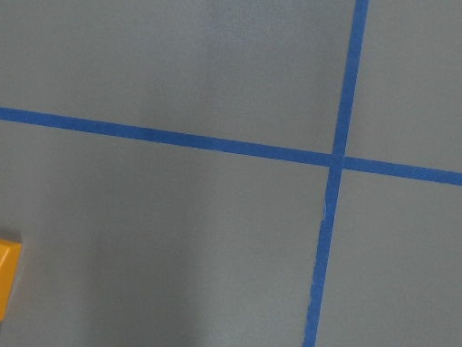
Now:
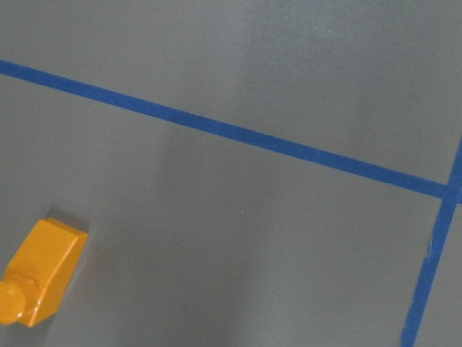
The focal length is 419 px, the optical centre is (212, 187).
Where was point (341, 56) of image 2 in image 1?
[225, 53]
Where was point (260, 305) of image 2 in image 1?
[186, 284]
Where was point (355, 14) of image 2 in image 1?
[233, 13]
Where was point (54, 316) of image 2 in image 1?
[2, 323]
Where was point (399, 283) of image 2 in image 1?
[303, 245]
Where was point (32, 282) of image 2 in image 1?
out of view
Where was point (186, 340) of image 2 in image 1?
[124, 325]
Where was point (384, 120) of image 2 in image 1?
[271, 104]
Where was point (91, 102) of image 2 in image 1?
[7, 123]
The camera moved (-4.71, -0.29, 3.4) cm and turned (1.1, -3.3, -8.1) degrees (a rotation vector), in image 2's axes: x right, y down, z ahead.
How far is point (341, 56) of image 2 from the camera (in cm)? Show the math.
Same point in image 1: (225, 53)
Lens distortion: small
With the camera's turn undone = (225, 53) rotated by (-1.1, 3.3, 8.1) degrees = (267, 66)
Parallax in x = 267 - 341 = -74 px
Pixels from centre = 267 - 212 = 55 px
Depth = (focal length · move right - pixels from centre · move ahead) / parallax = (419 · (-4.71) - 55 · 3.4) / (-74) = (-1973.49 - 187) / (-74) = -2160.49 / (-74) = 29.2 cm
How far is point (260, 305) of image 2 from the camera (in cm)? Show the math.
Same point in image 1: (186, 284)
Lens distortion: small
With the camera's turn undone = (186, 284) rotated by (-1.1, 3.3, 8.1) degrees = (196, 289)
Parallax in x = 196 - 260 = -64 px
Pixels from centre = 196 - 212 = -16 px
Depth = (focal length · move right - pixels from centre · move ahead) / parallax = (419 · (-4.71) - (-16) · 3.4) / (-64) = (-1973.49 - (-54.4)) / (-64) = -1919.09 / (-64) = 30.0 cm
